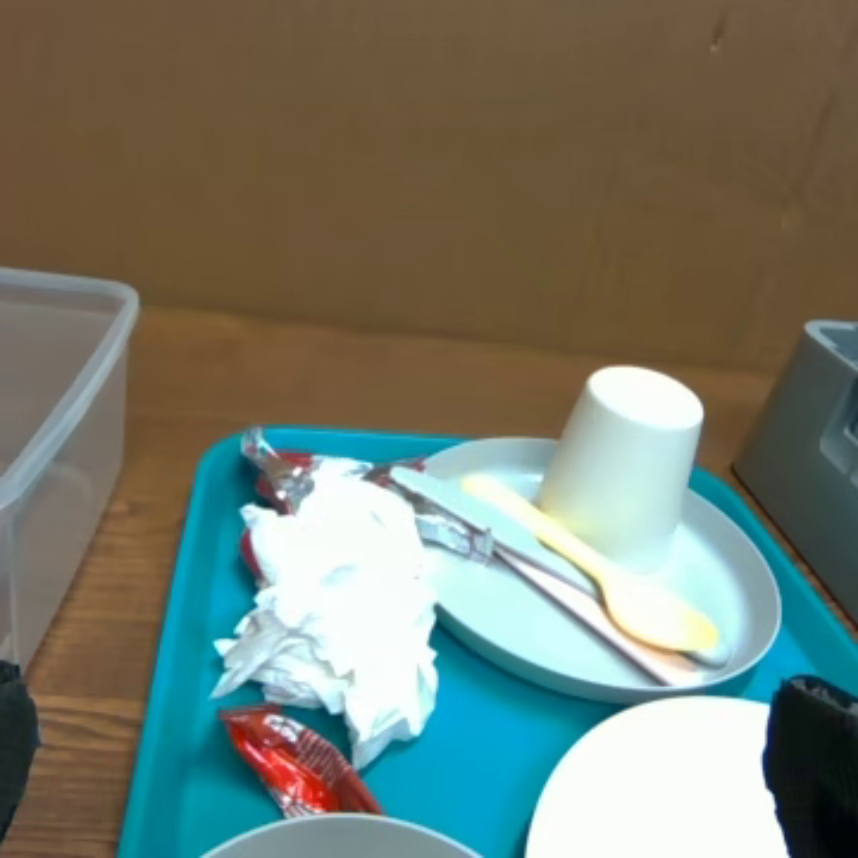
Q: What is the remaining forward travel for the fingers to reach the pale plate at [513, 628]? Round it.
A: 20 centimeters
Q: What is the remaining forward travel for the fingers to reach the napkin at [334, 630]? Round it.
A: 14 centimeters
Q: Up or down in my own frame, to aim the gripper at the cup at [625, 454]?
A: Down
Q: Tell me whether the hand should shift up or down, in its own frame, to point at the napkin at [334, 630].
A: Down
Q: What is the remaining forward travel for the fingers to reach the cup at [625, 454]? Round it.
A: 25 centimeters
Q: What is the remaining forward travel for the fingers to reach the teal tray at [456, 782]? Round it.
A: 12 centimeters
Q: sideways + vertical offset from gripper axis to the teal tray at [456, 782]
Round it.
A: Right 2 centimeters / down 16 centimeters
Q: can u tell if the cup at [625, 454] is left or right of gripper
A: Right
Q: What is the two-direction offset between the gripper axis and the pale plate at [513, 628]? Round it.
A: Right 5 centimeters / down 15 centimeters
